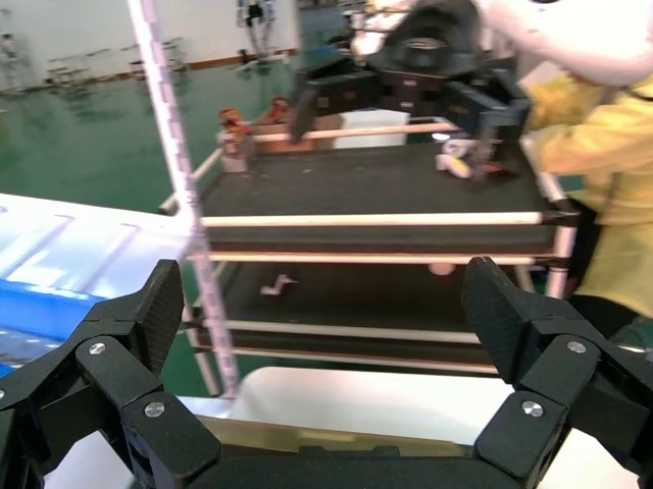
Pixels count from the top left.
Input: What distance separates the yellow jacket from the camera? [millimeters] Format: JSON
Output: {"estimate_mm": 1141}
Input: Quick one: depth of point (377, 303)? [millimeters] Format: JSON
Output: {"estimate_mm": 1461}
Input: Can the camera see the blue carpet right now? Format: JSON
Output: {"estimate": false}
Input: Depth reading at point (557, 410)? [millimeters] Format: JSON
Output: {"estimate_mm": 86}
